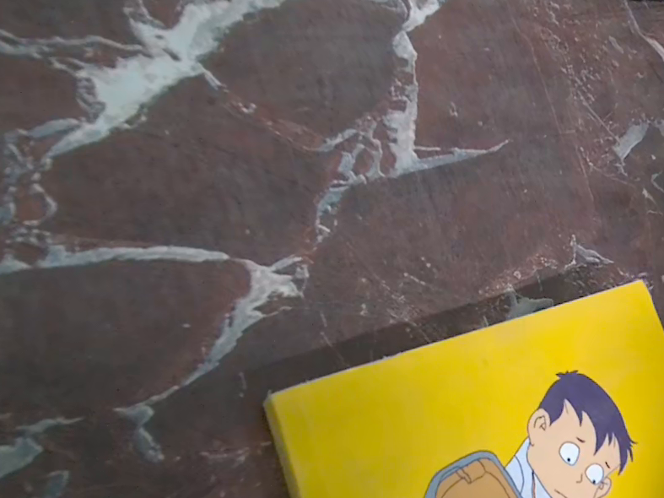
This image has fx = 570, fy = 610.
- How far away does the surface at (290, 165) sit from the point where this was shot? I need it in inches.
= 7.9
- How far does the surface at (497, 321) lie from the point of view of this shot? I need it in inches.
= 7.9
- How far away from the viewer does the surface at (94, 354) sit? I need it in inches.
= 6.5
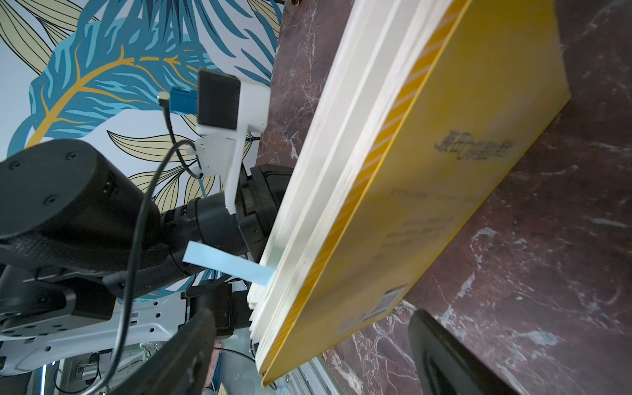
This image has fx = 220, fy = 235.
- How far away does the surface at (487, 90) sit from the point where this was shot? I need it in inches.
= 3.4
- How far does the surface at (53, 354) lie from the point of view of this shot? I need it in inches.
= 11.1
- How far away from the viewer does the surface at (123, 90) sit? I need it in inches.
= 19.9
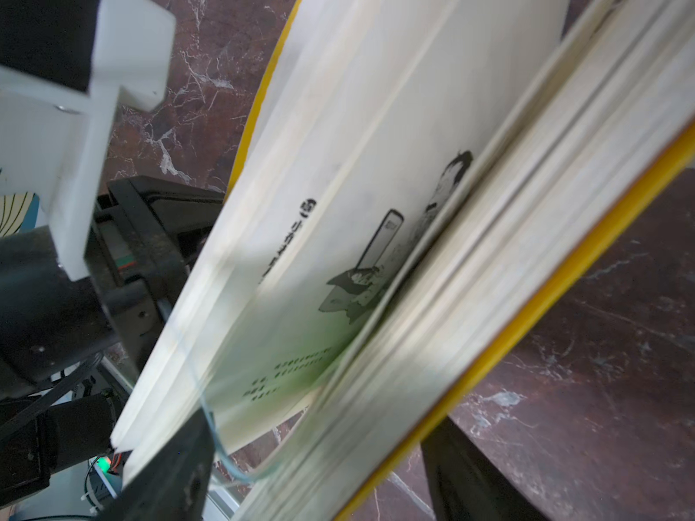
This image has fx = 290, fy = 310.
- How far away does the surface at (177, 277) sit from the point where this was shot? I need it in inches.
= 4.1
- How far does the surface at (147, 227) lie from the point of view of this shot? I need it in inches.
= 4.4
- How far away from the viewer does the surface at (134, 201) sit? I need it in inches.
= 4.7
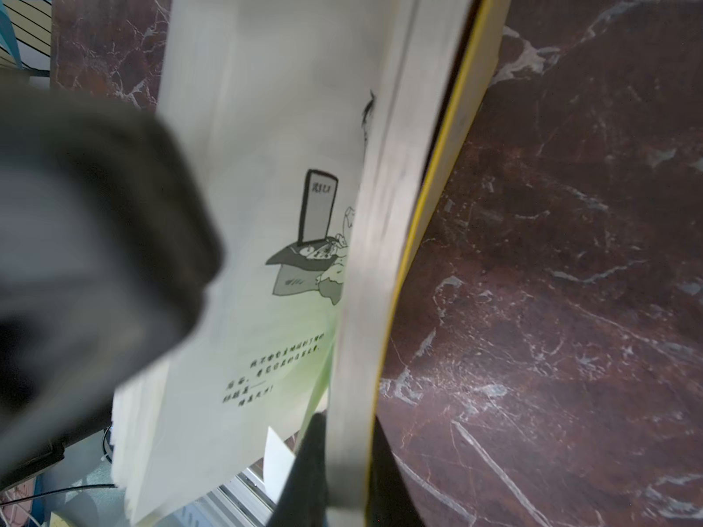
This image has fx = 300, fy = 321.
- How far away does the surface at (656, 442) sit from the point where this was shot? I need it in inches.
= 5.9
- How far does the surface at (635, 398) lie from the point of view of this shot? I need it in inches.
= 6.0
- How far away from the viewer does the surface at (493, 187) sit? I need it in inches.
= 6.6
